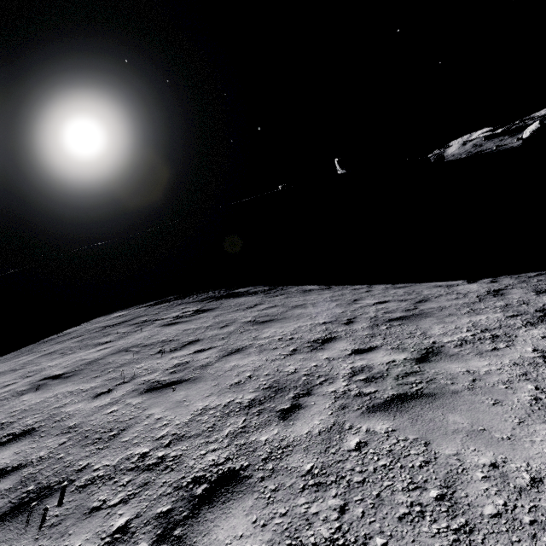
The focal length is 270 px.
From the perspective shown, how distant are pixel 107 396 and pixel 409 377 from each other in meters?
5.58

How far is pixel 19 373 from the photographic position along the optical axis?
852 centimetres

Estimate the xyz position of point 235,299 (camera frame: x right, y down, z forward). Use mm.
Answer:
(-1920, 1316, 13805)

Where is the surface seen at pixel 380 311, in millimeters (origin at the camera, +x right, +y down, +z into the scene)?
(3230, 1162, 8172)

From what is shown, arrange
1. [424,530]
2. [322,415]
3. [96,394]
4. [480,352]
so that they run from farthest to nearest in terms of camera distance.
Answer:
[96,394] > [480,352] > [322,415] > [424,530]

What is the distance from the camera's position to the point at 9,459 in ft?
13.0

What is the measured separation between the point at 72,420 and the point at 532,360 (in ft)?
24.5

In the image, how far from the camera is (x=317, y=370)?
4961mm

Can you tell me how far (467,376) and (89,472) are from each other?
17.0ft

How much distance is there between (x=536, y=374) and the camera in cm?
372

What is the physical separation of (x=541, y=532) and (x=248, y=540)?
6.80 ft

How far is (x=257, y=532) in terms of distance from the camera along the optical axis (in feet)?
7.23

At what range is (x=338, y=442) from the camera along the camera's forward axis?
305 centimetres

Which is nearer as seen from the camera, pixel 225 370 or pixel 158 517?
pixel 158 517

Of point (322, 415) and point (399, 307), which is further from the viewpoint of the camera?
point (399, 307)

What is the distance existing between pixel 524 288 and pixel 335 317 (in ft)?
18.3

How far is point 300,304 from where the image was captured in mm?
10789

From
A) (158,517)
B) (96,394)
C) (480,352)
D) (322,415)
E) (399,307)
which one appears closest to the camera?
(158,517)

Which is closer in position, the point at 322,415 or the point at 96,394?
the point at 322,415

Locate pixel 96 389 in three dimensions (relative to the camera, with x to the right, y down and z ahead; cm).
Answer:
(-381, 252, 591)

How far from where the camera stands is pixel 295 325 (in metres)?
8.16

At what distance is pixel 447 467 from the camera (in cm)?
248

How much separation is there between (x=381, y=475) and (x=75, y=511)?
121 inches
